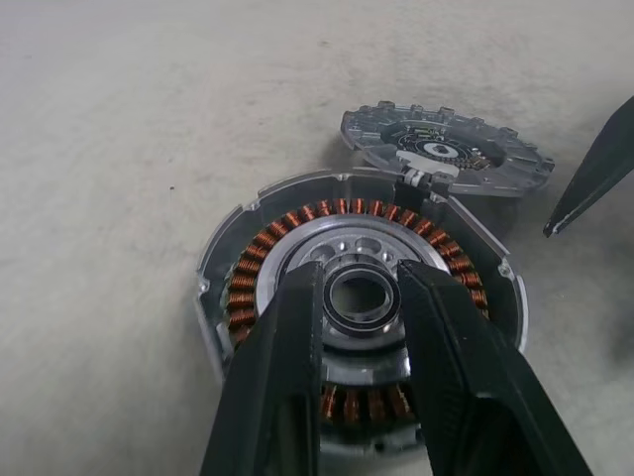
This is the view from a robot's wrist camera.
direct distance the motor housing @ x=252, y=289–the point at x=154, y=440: 4.9 cm.
